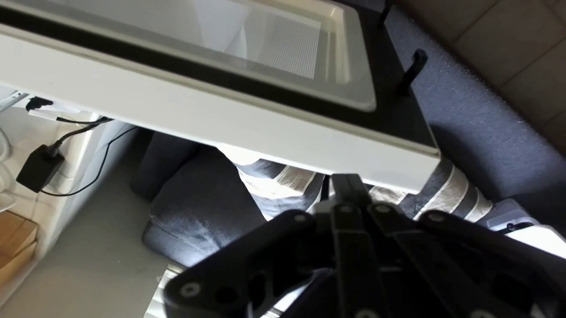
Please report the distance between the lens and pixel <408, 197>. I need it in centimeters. approx. 94.9 cm
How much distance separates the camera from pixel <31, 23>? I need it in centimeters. approx. 17.1 cm
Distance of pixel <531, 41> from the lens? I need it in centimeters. approx. 118.2 cm
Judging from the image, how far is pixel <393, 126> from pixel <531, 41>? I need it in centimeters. approx. 136.4 cm
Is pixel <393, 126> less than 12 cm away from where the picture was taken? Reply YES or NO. NO
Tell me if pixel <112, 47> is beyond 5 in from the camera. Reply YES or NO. YES
